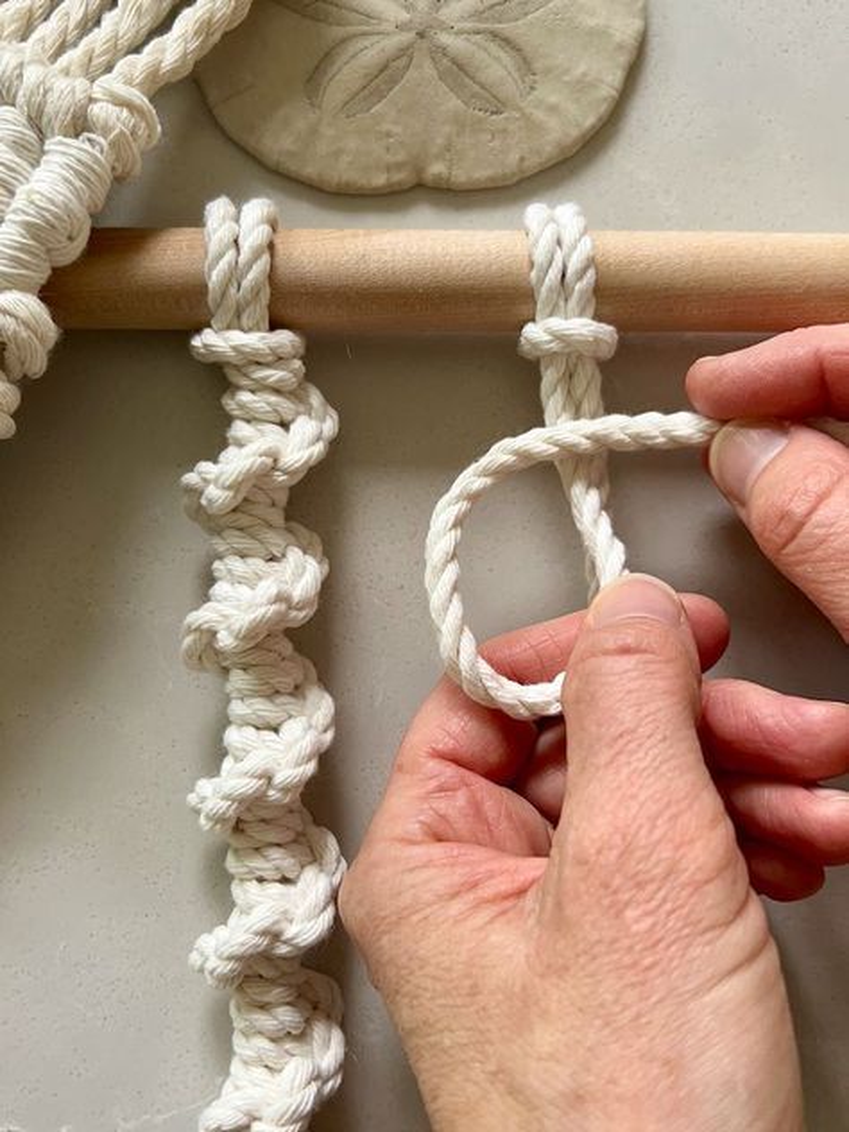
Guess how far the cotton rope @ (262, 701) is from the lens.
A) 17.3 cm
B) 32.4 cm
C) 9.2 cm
B)
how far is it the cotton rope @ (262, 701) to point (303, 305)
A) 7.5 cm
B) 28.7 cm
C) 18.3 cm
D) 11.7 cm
A)
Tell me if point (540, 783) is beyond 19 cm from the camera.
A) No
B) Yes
B)
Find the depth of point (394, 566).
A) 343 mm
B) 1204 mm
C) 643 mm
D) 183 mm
A)
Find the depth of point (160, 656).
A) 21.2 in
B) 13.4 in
B)
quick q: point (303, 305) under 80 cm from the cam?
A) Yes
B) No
A)
